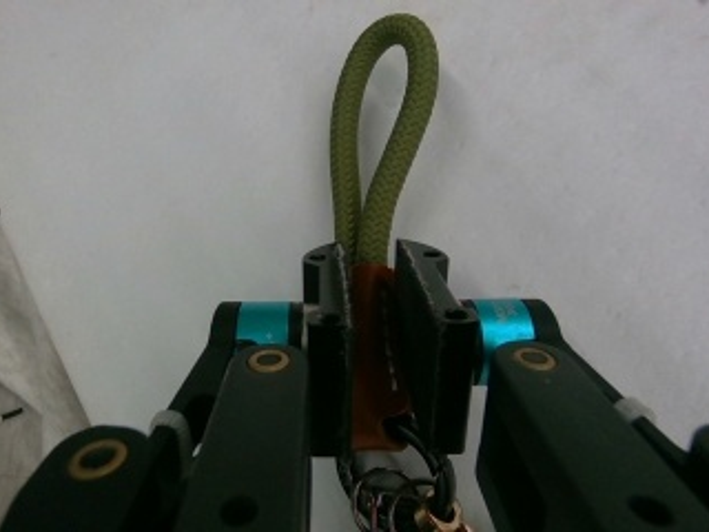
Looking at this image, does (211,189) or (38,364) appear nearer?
(211,189)

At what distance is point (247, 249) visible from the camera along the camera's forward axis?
0.446 ft

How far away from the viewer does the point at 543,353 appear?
0.243 ft

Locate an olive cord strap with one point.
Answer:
[388,123]

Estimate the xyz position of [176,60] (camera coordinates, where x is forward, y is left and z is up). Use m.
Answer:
(0.157, 0.060, 0.069)

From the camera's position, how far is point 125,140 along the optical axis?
153 mm

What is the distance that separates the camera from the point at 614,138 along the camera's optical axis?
12.7cm

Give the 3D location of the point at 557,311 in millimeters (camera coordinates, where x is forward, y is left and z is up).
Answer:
(119, -48, -11)

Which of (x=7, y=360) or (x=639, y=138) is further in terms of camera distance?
(x=7, y=360)

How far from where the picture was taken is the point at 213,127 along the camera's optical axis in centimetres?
14.8

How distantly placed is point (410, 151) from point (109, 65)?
0.403 feet

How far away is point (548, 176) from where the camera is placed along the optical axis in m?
0.127

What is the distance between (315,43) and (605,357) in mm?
120

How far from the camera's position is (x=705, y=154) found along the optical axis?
4.82 inches

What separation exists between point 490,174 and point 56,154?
0.140m

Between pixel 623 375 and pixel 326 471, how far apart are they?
0.231 feet

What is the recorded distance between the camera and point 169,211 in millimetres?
143
